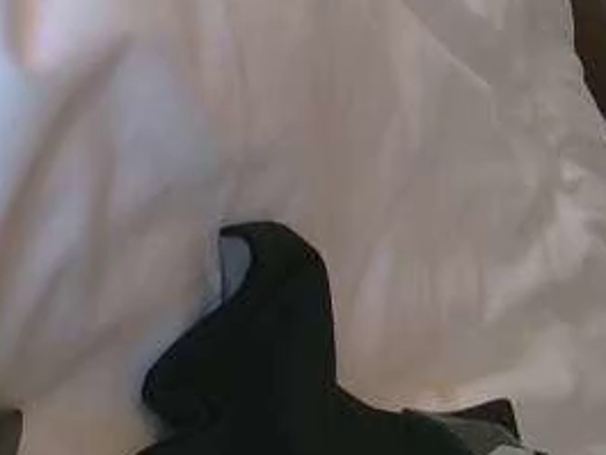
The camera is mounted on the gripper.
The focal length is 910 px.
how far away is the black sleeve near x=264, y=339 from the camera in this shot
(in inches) 10 in
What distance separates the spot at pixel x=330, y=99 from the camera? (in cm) 32 cm
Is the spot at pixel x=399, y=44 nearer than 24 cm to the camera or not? no
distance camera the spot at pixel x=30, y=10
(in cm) 17 cm
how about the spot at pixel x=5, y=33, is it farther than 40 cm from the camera no
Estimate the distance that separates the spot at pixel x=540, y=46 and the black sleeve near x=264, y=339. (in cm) 102 cm
